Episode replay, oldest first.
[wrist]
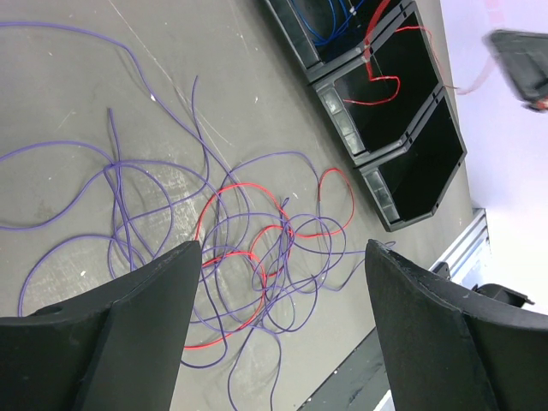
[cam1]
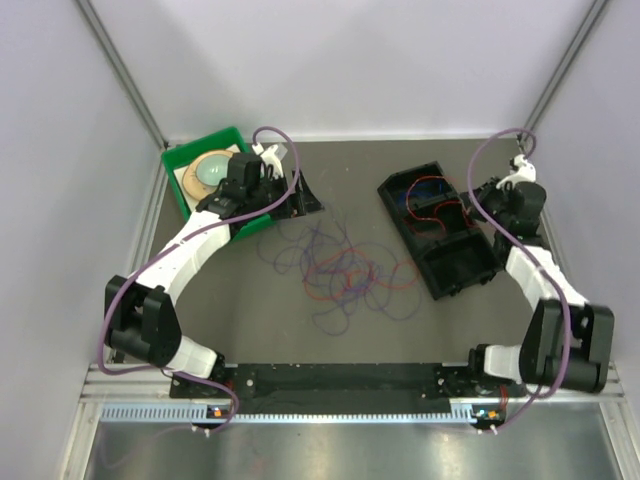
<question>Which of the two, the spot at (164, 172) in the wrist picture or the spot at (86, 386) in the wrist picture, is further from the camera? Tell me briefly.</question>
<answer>The spot at (164, 172) in the wrist picture, I'd say.</answer>
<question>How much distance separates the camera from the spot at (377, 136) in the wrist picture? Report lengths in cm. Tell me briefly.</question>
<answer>43.8 cm from the camera.</answer>
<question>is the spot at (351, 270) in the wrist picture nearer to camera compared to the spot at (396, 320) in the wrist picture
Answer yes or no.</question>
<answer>No.</answer>
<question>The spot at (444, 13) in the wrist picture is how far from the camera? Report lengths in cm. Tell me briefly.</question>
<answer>The depth is 62.7 cm.</answer>
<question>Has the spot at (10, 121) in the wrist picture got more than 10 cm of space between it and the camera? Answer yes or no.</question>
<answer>Yes.</answer>
